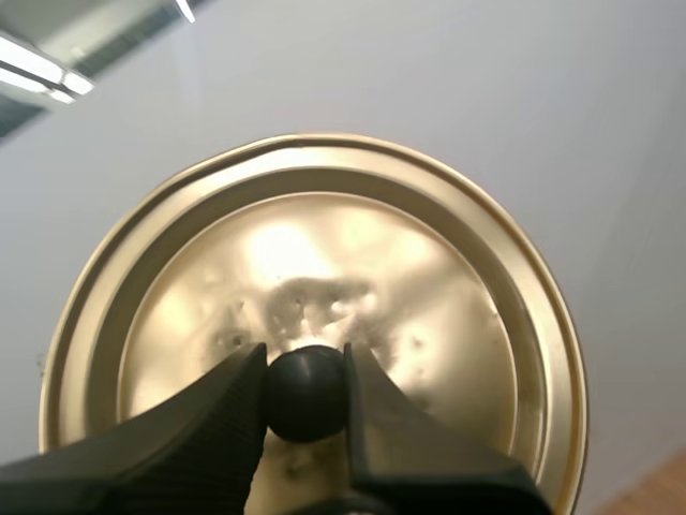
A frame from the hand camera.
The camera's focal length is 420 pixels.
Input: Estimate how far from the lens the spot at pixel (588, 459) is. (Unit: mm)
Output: The camera is 596 millimetres from the spot at pixel (588, 459).
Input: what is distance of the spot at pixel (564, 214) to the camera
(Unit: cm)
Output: 47.9 centimetres, roughly.
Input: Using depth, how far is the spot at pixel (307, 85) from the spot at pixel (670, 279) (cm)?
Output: It comes to 51.7 centimetres.
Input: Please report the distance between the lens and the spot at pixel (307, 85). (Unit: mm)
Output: I'd estimate 434 millimetres.
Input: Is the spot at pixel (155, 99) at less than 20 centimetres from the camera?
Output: No
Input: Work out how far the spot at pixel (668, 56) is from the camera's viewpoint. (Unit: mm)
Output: 471 millimetres from the camera.
